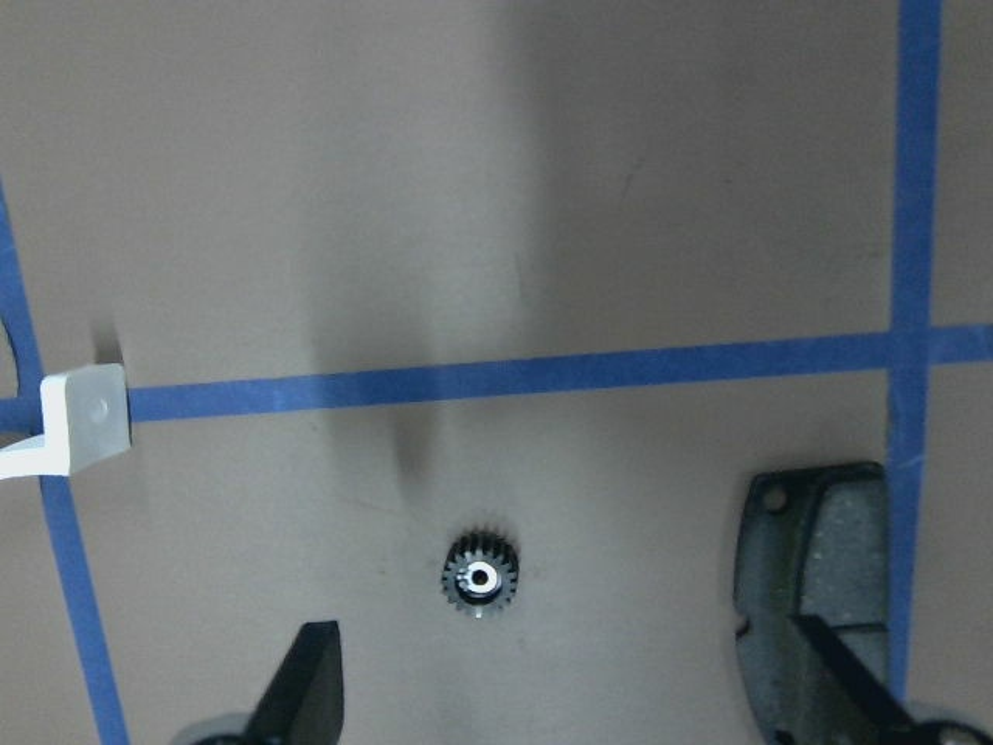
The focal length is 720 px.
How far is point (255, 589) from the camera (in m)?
0.22
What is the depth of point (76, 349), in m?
0.20
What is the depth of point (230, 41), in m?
0.18
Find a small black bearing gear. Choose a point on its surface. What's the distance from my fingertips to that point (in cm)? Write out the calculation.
Where the fingertips would meet: pixel (556, 633), depth ≈ 16.0 cm
Small black bearing gear: pixel (481, 570), depth ≈ 20.4 cm
Ahead = object depth − fingertip depth = 20.4 − 16.0 = 4.4 cm
Right of the fingertips ≈ -1.8 cm
Down from the fingertips ≈ -0.2 cm
Total distance = √(ahead² + right² + down²) = √(4.4² + (-1.8)² + (-0.2)²) = 4.8 cm
